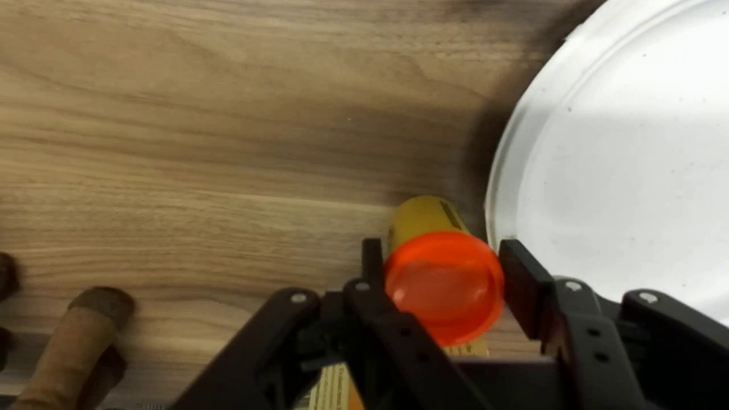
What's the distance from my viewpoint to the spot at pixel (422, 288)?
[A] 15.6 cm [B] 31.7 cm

A

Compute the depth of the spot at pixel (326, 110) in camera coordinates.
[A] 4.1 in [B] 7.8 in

B

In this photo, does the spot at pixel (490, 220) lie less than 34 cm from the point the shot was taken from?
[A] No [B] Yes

B

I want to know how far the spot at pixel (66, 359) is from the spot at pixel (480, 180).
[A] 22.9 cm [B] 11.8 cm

A

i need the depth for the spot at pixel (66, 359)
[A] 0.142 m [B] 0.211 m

B

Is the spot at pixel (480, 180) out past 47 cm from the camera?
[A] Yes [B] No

B

